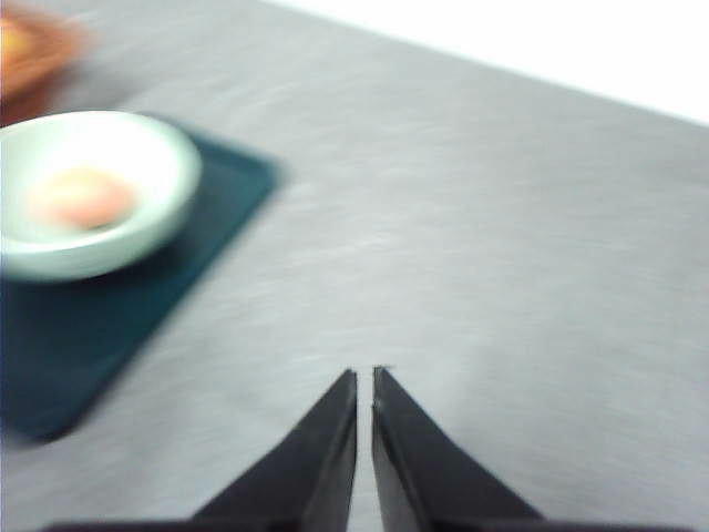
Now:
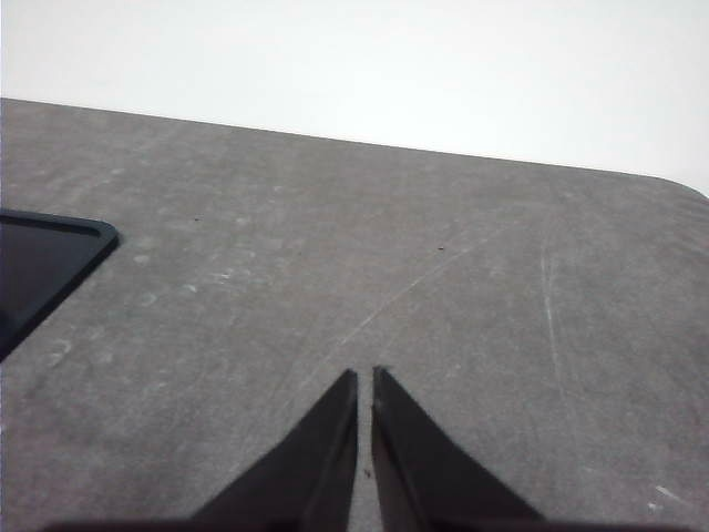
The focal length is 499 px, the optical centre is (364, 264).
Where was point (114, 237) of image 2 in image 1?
[278, 177]
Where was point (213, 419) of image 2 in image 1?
hidden
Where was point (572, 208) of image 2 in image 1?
out of view
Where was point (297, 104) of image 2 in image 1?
[466, 22]
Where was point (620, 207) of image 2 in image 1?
out of view
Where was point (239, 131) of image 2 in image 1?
[398, 44]
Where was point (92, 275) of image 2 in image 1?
[256, 220]
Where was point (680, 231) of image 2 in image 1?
out of view
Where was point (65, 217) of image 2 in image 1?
[234, 148]
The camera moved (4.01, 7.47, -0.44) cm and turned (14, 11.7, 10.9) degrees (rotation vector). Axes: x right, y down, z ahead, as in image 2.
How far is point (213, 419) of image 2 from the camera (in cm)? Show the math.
In image 1: hidden, so can't triangulate
Depth by eye ~ 27.0 cm
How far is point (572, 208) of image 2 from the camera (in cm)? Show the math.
In image 1: out of view, so can't triangulate
Depth by eye ~ 59.0 cm
